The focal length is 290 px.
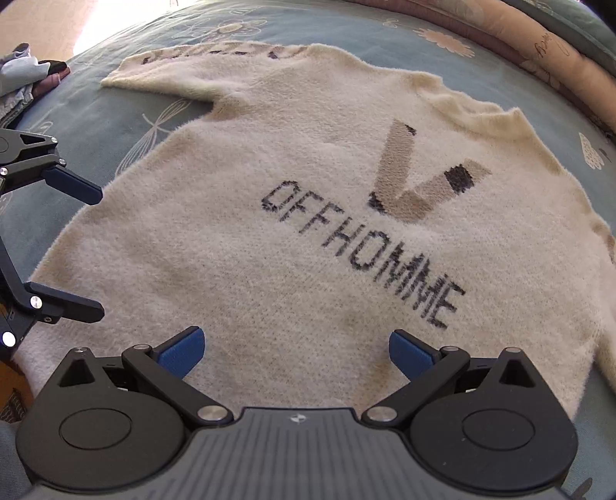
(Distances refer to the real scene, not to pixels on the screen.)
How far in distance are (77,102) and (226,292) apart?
20.70 inches

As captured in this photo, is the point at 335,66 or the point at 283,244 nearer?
the point at 283,244

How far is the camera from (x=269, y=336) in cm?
15.9

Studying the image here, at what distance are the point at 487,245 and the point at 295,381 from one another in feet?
0.54

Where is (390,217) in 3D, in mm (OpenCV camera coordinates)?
(65, -34, 194)

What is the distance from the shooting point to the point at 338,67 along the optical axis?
0.30m

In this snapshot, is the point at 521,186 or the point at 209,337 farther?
the point at 521,186

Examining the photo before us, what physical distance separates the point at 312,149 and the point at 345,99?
9.5 cm

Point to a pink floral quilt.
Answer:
[539,49]

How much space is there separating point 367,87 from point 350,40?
0.661 ft

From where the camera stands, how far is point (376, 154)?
0.741 feet

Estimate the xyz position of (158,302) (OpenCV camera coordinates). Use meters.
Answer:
(-0.091, 0.025, 0.171)

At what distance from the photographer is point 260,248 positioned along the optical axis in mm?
186

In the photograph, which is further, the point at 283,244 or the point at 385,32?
the point at 385,32

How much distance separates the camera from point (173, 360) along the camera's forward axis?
3.86 inches

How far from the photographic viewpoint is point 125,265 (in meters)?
0.18

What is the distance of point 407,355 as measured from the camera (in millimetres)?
108

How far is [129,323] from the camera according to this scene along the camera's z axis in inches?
6.50
